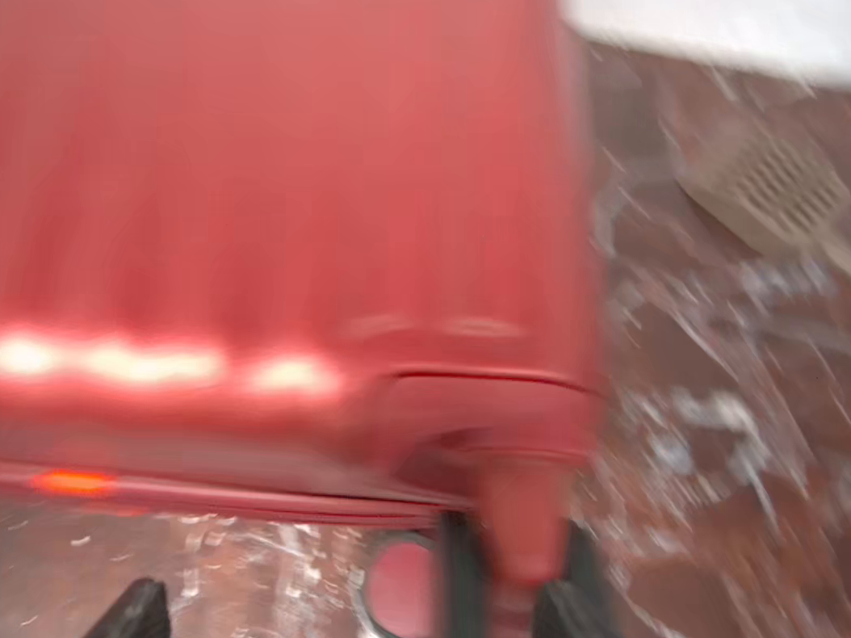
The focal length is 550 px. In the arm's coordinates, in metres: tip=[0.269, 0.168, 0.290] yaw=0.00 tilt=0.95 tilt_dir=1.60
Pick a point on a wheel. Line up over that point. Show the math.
Wheel: pixel (463, 572)
Spot straight below the gripper: (364, 601)
Error right in the picture ≈ 0.031 m
Error up in the picture ≈ 0.008 m
Picture right, in the arm's axes = (cos(yaw), sin(yaw)) = (cos(0.00), sin(0.00)) = (1.000, 0.000)
Picture up, in the arm's axes = (-sin(yaw), cos(yaw)) = (0.000, 1.000)
Move = error right × picture right + error up × picture up = 0.031 × (1.000, 0.000) + 0.008 × (0.000, 1.000) = (0.031, 0.008) m
Goal = tip + move = (0.269, 0.168) + (0.031, 0.008) = (0.300, 0.176) m
Length of the move = √(0.031² + 0.008²) = 0.032 m
Lined up already (within 0.02 m)? 0.032 ≥ 0.02, so no
